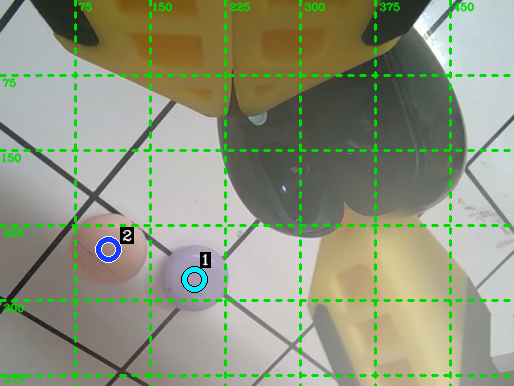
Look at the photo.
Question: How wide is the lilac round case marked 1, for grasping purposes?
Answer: 49 mm

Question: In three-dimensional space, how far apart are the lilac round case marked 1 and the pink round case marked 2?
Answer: 62 mm

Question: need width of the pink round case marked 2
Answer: 50 mm

